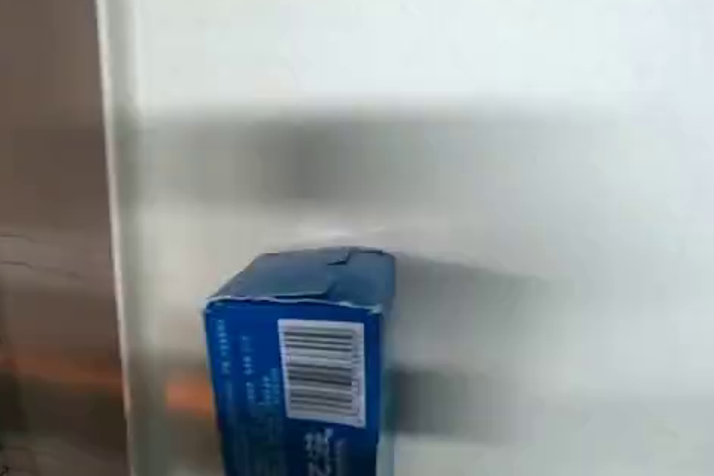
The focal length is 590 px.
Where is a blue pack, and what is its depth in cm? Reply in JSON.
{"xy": [306, 437], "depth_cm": 18.4}
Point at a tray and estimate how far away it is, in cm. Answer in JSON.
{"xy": [544, 138], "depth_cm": 18.9}
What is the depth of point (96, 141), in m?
0.23
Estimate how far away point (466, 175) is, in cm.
19.9
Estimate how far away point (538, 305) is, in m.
0.21
